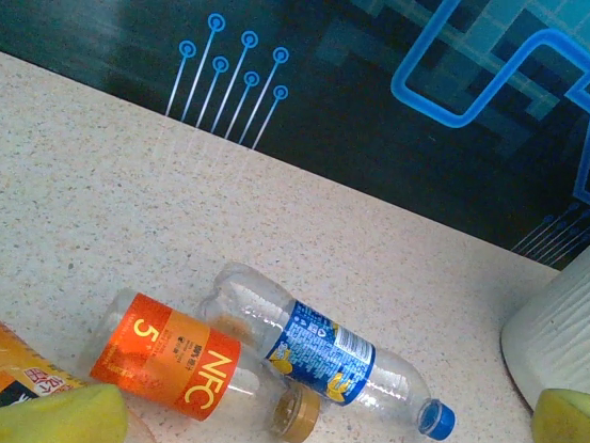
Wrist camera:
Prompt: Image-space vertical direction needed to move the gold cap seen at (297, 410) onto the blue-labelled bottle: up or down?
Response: up

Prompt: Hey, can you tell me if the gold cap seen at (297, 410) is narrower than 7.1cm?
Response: yep

